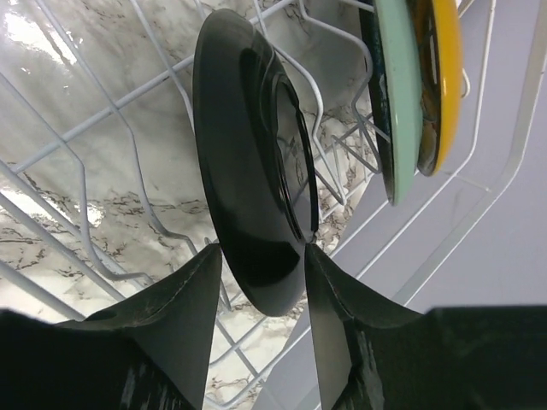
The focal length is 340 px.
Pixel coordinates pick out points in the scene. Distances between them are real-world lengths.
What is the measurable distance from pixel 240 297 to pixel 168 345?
0.232 m

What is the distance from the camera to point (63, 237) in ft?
0.614

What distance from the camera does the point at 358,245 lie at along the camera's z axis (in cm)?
39.1

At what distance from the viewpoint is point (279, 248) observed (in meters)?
0.141

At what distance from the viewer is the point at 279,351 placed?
38.9 cm

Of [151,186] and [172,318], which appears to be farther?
[151,186]

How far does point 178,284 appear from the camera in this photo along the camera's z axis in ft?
0.323

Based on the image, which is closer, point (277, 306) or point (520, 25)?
point (277, 306)

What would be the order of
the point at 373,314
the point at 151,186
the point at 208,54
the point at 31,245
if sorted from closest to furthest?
the point at 373,314
the point at 208,54
the point at 31,245
the point at 151,186

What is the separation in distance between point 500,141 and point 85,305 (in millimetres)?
389

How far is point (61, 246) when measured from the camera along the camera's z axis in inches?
7.35

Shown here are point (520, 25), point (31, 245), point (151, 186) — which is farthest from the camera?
point (520, 25)

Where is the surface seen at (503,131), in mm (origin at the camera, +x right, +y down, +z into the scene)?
(229, -76, 333)

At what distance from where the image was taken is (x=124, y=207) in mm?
203

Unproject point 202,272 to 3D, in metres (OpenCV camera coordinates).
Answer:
(-0.025, 0.023, 0.115)

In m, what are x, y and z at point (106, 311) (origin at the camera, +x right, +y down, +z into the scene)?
(-0.041, 0.025, 0.080)

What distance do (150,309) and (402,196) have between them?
0.142m

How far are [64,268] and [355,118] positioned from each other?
0.251m

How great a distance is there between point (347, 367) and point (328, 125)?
245 mm

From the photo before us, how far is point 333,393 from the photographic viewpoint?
0.083m

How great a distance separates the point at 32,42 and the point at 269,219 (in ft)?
0.430

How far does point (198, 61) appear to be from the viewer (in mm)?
114

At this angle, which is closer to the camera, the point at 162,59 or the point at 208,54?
the point at 208,54
